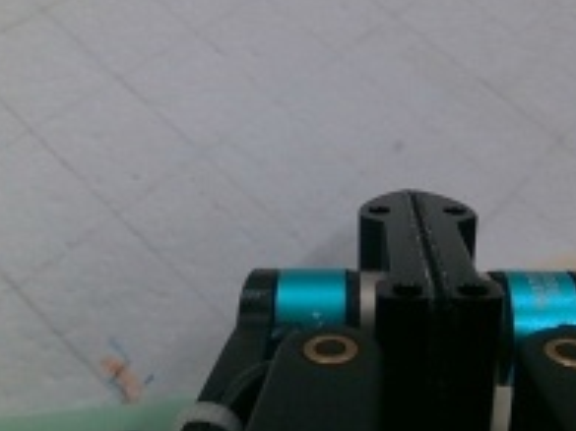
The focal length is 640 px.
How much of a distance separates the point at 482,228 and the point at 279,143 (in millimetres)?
43

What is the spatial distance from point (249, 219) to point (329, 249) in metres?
0.01

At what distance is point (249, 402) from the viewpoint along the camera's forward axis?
7.2 cm

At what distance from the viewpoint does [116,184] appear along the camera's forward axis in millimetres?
118

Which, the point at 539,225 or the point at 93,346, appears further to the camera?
the point at 539,225

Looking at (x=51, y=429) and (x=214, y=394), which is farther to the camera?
(x=51, y=429)

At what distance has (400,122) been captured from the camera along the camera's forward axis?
0.437ft

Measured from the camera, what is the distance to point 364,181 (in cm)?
12.5

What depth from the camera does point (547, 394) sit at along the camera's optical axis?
60mm

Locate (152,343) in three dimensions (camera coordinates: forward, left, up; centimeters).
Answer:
(10.4, 2.1, -2.0)

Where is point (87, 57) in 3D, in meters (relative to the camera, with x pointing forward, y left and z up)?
(0.133, 0.040, 0.032)

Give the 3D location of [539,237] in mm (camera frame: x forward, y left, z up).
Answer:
(122, -49, -4)

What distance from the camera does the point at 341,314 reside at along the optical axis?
0.08 metres

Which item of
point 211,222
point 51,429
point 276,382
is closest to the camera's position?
point 276,382

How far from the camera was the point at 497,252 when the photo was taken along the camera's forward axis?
119mm

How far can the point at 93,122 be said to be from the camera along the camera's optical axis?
4.90 inches

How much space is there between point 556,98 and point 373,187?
5.3cm

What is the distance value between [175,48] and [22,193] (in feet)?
0.14

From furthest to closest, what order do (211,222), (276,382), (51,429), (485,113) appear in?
1. (485,113)
2. (211,222)
3. (51,429)
4. (276,382)

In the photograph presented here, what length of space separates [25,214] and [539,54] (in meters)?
0.12

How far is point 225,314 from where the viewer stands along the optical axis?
108 millimetres

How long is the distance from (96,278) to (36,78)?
45 mm
